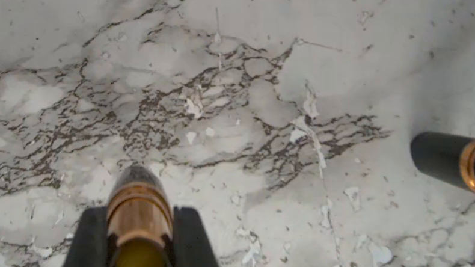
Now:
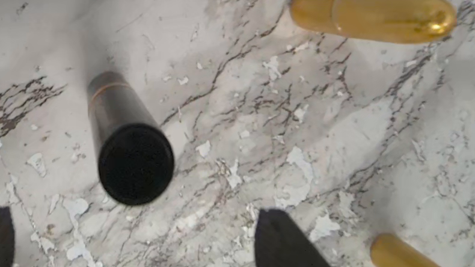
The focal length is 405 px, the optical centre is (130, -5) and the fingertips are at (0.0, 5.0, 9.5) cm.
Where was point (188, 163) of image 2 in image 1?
out of view
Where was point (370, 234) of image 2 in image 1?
out of view
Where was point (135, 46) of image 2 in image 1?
[461, 116]
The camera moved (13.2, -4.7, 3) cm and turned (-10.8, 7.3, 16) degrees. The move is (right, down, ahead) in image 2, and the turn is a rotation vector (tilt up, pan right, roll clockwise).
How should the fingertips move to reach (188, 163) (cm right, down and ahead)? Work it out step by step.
Match in image 1: out of view, so can't triangulate
Depth ≈ 18.6 cm
Right of the camera ≈ 2.7 cm
Down from the camera ≈ 7.2 cm
Offset = (right, down, depth) - fingertips = (2.7, 7.2, 18.6) - (0.0, 5.0, 9.5) = (2.7, 2.2, 9.1) cm
Would closing now pinch that exact spot? no
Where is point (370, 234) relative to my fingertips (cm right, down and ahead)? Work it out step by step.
Match in image 1: out of view, so can't triangulate
Depth ≈ 20.1 cm
Right of the camera ≈ 11.9 cm
Down from the camera ≈ 11.1 cm
Offset = (right, down, depth) - fingertips = (11.9, 11.1, 20.1) - (0.0, 5.0, 9.5) = (11.9, 6.1, 10.6) cm
Would closing now pinch that exact spot? no
